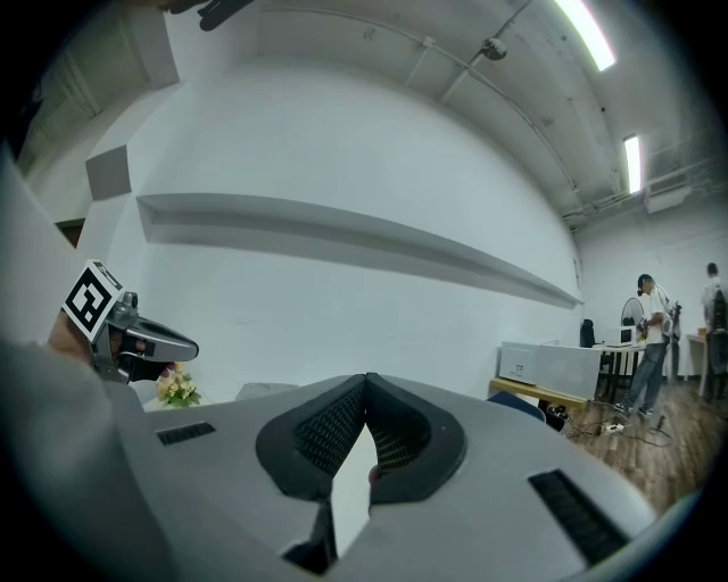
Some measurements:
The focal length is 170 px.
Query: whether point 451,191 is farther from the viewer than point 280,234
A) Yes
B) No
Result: A
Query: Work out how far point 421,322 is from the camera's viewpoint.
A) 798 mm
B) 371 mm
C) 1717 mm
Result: A
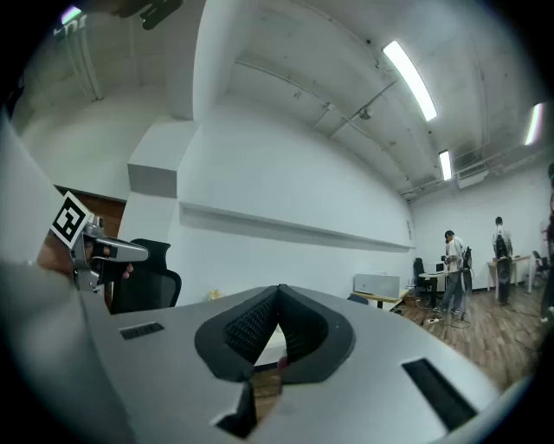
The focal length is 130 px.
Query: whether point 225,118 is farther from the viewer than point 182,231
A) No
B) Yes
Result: B
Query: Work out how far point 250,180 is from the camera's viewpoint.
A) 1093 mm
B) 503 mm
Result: A
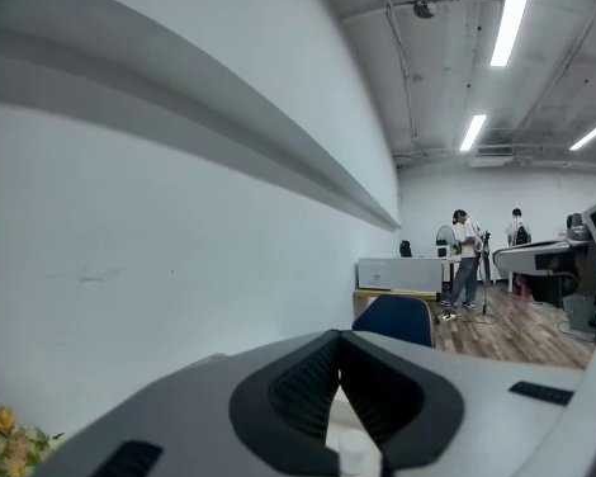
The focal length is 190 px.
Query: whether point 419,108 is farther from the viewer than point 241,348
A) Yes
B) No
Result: A
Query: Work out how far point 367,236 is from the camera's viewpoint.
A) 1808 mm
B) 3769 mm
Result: A
